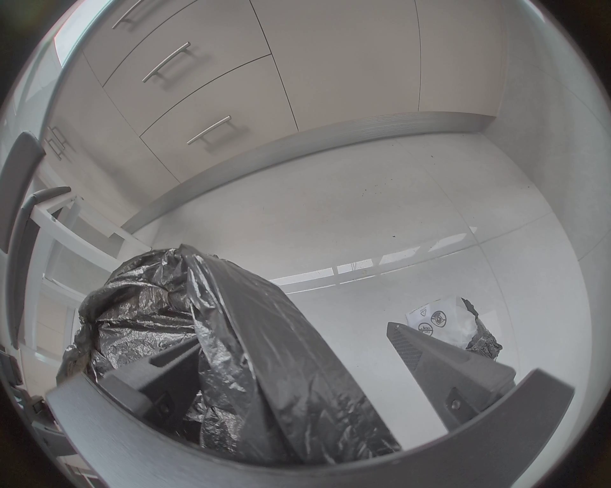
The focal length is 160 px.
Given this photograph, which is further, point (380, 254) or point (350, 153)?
point (350, 153)

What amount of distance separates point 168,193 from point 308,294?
27.81 inches

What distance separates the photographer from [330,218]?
1.239 feet

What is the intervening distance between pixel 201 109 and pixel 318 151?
1.284 feet

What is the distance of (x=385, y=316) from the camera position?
0.814ft

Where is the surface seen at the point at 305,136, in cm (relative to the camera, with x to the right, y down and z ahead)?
(0.2, -34.3, 46.7)

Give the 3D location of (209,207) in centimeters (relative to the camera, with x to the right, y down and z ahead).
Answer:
(-35.5, -13.5, 54.9)

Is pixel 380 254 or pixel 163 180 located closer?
pixel 380 254

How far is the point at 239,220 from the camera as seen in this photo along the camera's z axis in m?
0.461

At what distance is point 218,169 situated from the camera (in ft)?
1.733

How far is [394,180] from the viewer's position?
38.7 centimetres

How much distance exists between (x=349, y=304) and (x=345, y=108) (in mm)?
488

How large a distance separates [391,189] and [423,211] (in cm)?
9.7

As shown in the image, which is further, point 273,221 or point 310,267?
point 273,221

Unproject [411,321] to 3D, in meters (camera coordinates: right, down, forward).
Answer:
(0.177, 0.128, 0.230)

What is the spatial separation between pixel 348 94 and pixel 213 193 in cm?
58.1

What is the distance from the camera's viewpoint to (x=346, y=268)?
1.013 ft

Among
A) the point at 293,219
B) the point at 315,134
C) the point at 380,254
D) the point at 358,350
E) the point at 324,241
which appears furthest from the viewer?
the point at 315,134

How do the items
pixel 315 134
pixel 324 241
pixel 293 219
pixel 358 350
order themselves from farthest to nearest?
pixel 315 134
pixel 293 219
pixel 324 241
pixel 358 350

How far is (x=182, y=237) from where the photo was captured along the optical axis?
1.681 ft

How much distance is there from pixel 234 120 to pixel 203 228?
1.139 feet

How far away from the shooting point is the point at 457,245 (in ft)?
0.864

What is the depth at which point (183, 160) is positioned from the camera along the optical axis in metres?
0.426
